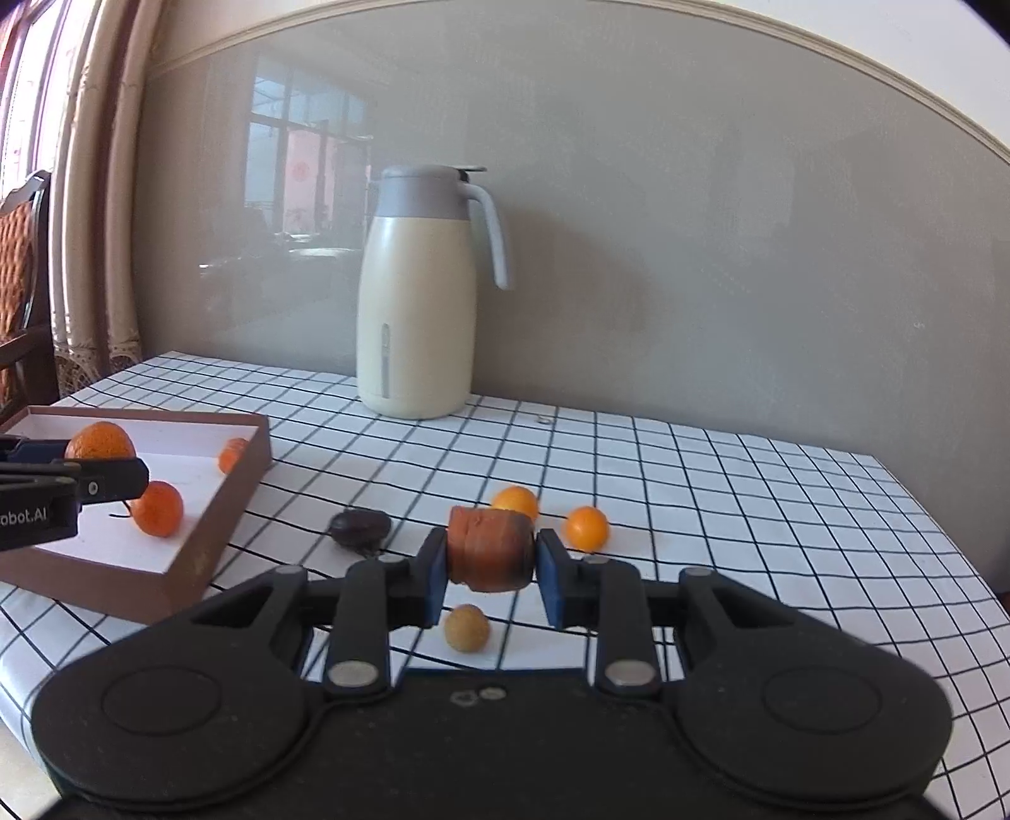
Tell me which of the pale round fruit at 468,628 and the carrot chunk at 490,550 is more distant from the lens.
Options: the pale round fruit | the carrot chunk
the pale round fruit
Tell me which of the table at 726,505 and the dark date-like fruit at 362,528 is more distant from the lens.
Options: the table | the dark date-like fruit
the table
Find the true width of the dark date-like fruit at 362,528.
Options: 1.9 cm | 3.9 cm | 7.9 cm
3.9 cm
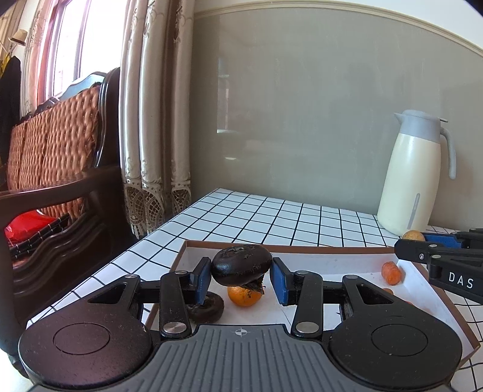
Tell me which of the orange mandarin at 244,296 and the dark brown flat fruit at 241,264 is more distant from the lens.
Options: the dark brown flat fruit | the orange mandarin
the orange mandarin
Tell me which of the white tray at 317,262 and the wooden sofa at 60,169 is more distant from the lens.
Options: the white tray | the wooden sofa
the wooden sofa
Find the true width of the dark brown flat fruit at 241,264.
Options: 7.2 cm | 3.4 cm
3.4 cm
